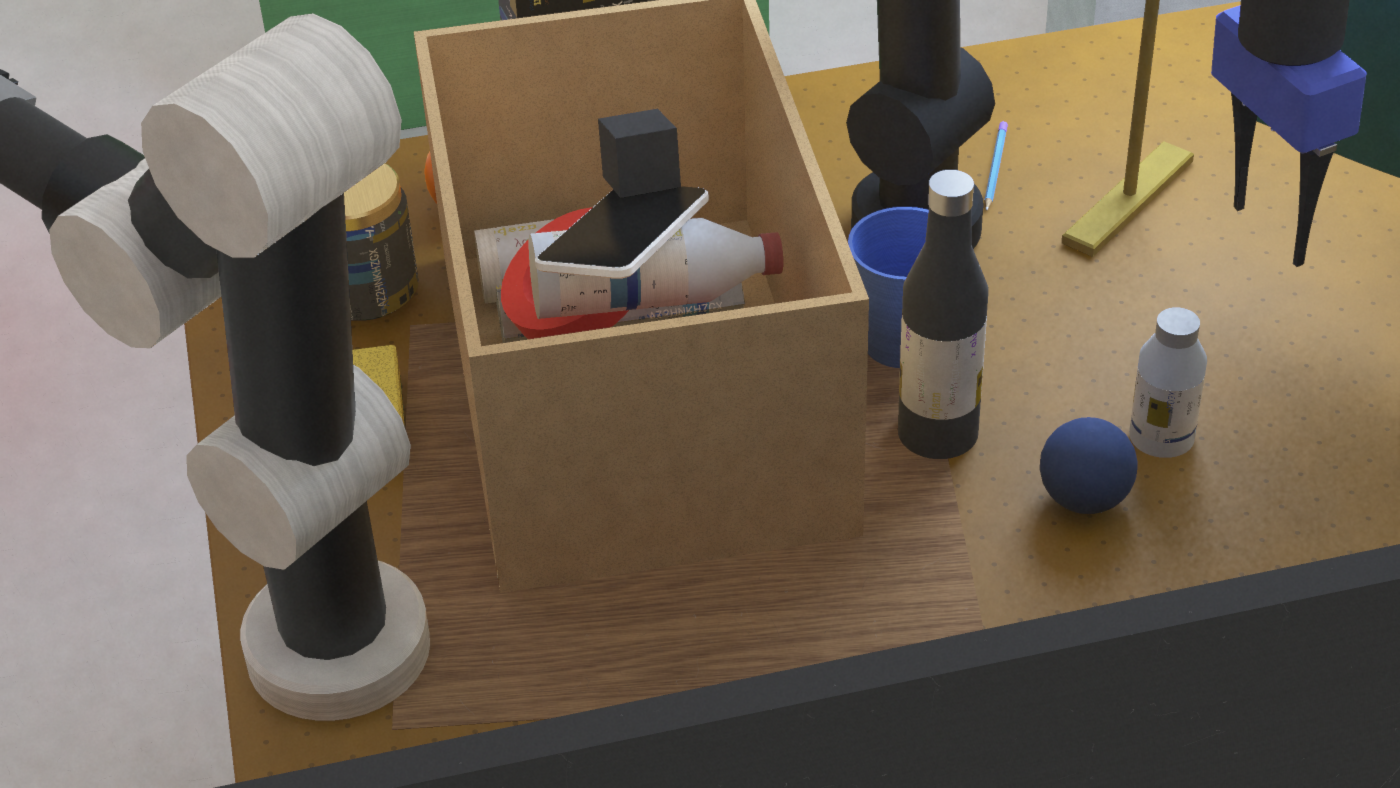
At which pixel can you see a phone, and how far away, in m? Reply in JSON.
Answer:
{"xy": [621, 233], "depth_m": 1.587}

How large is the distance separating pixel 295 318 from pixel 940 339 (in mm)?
503

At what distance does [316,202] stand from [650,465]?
1.279 feet

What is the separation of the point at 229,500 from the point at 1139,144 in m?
0.828

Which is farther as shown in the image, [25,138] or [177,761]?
[177,761]

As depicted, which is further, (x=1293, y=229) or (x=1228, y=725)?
(x=1293, y=229)

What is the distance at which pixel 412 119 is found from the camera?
317.7cm

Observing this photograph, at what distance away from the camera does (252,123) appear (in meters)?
1.177

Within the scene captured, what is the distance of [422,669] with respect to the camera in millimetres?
1535

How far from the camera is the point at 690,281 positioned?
63.22 inches

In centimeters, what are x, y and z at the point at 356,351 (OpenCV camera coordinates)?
(-26.1, -3.2, 173.1)

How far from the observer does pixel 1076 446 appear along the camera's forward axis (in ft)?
5.211

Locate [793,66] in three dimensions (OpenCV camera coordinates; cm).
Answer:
(13.4, -47.1, 327.5)

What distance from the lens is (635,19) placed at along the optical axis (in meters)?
1.738

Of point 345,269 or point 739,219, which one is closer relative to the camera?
point 345,269

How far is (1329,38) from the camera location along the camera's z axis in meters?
1.492

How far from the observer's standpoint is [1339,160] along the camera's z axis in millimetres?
1928

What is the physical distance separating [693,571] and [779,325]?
0.219 metres

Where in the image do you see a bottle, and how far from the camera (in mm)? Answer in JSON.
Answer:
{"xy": [1169, 386], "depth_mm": 1623}
